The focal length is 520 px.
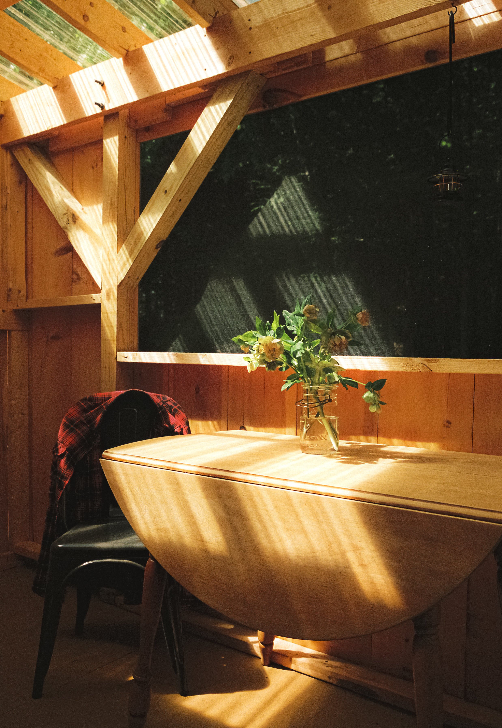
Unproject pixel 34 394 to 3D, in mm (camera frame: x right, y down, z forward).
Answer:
(-1176, 168, 2848)

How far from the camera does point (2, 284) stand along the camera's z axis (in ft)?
9.09

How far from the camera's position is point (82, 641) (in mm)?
2051

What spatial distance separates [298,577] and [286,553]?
59 millimetres

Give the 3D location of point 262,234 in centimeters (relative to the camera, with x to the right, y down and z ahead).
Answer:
(5, -51, 206)

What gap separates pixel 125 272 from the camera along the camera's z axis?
2260 millimetres

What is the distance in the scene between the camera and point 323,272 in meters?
1.92

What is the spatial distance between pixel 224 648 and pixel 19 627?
839 mm

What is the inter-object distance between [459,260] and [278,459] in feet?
2.79

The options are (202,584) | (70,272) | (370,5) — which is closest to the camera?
(202,584)

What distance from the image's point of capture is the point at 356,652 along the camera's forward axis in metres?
1.85

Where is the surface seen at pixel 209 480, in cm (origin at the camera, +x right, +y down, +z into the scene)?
(-10, 29, 132)

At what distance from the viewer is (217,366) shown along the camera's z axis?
2.21 m

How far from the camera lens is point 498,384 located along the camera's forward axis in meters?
1.61

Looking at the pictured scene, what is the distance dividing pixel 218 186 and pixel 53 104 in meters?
0.98

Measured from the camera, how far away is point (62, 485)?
1.94 metres

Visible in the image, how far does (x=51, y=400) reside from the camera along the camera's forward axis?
2789 millimetres

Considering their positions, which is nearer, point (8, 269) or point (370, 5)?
point (370, 5)

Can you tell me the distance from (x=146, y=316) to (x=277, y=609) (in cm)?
150

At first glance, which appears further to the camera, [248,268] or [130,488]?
[248,268]

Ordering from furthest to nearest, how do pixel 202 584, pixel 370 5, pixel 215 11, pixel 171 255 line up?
pixel 171 255
pixel 215 11
pixel 370 5
pixel 202 584

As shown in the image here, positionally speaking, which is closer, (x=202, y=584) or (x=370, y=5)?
(x=202, y=584)

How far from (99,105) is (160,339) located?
1.07 m
